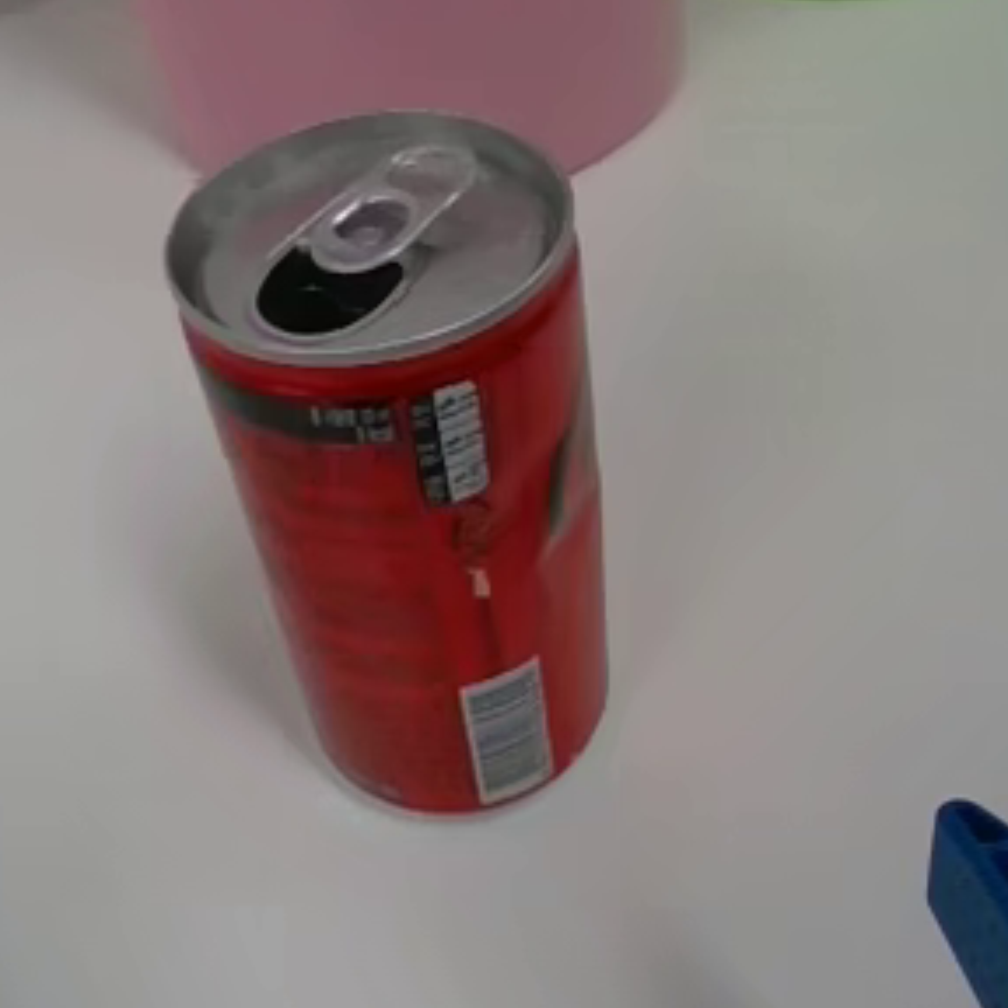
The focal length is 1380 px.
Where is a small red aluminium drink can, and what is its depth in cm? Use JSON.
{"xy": [397, 369], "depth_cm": 15.6}
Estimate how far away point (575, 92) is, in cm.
34.3
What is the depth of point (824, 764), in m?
0.217
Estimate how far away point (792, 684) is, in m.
0.231
